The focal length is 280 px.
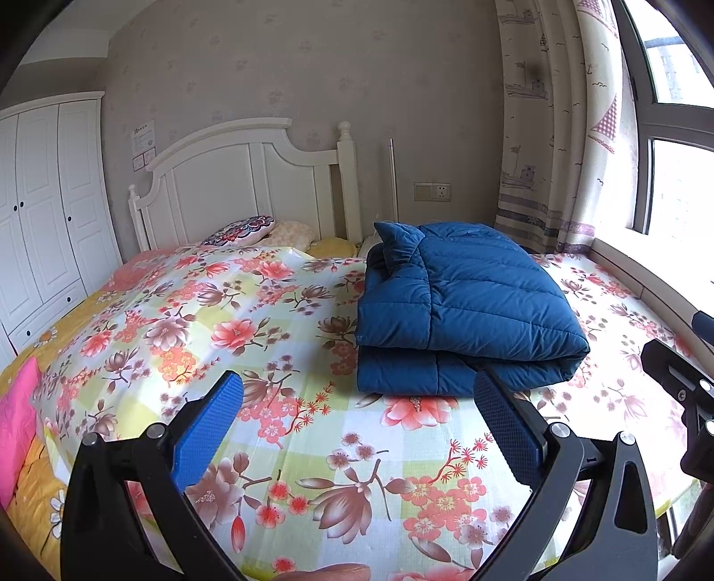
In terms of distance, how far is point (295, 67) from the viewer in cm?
97.7

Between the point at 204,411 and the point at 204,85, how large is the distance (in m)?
1.753

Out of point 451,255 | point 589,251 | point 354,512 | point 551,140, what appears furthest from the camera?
point 551,140

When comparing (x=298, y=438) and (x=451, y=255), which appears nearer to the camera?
(x=298, y=438)

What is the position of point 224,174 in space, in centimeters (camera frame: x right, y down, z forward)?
(-70.3, -63.3, 122.3)

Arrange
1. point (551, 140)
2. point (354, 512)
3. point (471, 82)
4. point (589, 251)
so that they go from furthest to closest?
point (471, 82), point (551, 140), point (589, 251), point (354, 512)

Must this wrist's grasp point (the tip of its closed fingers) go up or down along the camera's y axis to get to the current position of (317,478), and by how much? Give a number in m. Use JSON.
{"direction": "down", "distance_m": 0.123}

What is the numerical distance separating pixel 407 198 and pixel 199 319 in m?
1.087

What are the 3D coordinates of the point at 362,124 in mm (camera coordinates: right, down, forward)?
(17, -785, 1090)

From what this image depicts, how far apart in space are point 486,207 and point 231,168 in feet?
4.254

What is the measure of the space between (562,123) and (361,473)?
3.162ft

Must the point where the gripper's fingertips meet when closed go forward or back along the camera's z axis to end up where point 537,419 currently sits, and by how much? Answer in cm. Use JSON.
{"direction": "back", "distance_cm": 6.4}

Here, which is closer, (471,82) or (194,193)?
(471,82)

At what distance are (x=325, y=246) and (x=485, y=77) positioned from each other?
3.733 ft

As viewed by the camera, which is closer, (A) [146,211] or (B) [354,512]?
(B) [354,512]

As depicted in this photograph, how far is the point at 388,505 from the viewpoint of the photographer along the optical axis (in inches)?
6.82

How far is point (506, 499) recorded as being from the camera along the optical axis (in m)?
0.155

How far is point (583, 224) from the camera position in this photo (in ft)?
1.658

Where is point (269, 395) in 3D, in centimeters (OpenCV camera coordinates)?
(-10.2, 11.4, 29.0)

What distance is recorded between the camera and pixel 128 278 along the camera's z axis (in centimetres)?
110.5

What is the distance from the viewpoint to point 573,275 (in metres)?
0.472

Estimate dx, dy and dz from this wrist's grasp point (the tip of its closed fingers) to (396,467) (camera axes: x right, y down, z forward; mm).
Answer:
(33, 114, 75)

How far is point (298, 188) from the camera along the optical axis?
4.029 feet

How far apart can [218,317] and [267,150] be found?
1062mm

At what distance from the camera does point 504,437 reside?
0.075 m

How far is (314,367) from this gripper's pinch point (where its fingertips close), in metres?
0.213

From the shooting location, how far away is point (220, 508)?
16.3cm
